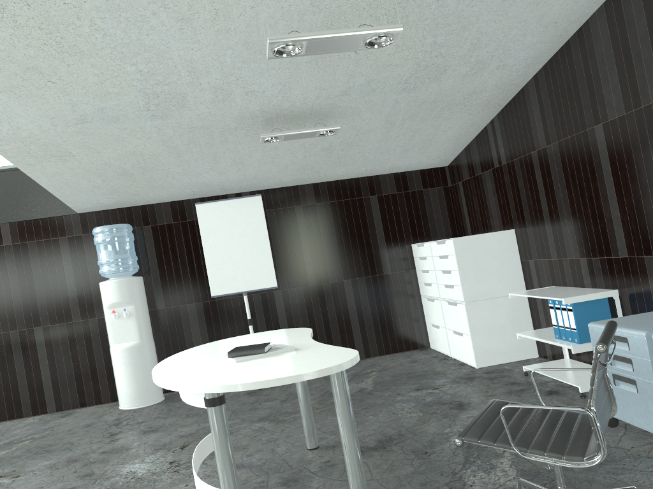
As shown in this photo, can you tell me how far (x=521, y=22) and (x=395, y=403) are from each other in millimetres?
2786

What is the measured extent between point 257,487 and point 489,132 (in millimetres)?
3734

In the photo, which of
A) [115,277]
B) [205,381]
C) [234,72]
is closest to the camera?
[205,381]

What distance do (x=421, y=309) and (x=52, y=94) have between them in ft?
14.0

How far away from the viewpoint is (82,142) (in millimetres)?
4190

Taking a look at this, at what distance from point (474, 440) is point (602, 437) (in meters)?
0.44

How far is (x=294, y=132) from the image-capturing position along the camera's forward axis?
424 centimetres

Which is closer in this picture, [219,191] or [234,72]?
[234,72]

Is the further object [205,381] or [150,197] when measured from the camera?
[150,197]

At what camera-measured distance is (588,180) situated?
12.8 feet

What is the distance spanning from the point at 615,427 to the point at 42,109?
12.9ft

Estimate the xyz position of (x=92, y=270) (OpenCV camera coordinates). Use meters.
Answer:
(-2.42, 0.27, 5.84)

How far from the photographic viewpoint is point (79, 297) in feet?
19.1

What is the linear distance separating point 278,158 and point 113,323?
225cm

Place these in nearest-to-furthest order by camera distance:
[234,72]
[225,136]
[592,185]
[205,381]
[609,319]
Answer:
[205,381] < [609,319] < [234,72] < [592,185] < [225,136]

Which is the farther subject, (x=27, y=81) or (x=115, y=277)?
(x=115, y=277)

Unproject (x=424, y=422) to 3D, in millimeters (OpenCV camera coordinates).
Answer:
(645, 1175, 3727)

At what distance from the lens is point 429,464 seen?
303 centimetres

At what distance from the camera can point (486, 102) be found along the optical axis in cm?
474

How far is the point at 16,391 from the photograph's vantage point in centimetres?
571

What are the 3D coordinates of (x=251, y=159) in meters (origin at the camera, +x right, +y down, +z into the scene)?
(-0.68, -0.77, 5.14)

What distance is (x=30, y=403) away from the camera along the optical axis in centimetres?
573

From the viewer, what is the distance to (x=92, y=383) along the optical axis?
5.81 metres
